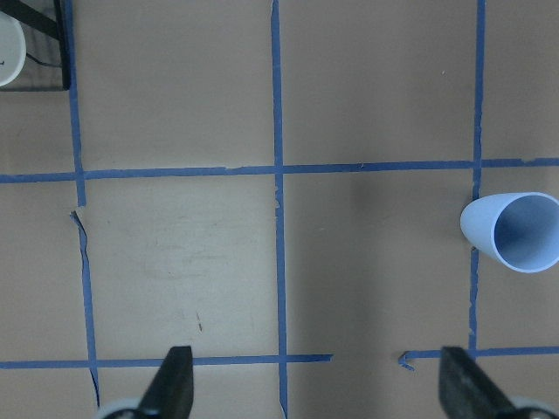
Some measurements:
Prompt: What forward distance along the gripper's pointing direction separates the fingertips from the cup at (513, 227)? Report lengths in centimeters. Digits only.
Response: 32.1

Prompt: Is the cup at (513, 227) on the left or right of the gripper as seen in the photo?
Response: right

